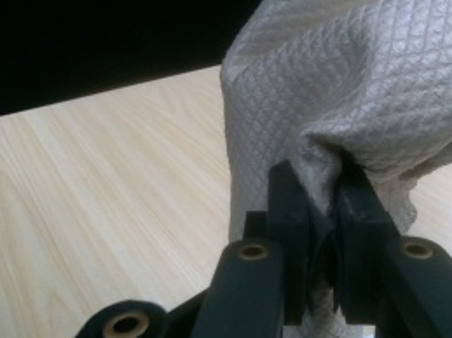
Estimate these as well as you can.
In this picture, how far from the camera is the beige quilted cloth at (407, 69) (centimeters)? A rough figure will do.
8 centimeters
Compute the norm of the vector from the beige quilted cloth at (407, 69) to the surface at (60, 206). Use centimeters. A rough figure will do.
30 centimeters
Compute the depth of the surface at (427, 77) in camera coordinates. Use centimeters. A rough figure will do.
7 centimeters
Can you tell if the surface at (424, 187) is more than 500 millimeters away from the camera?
No
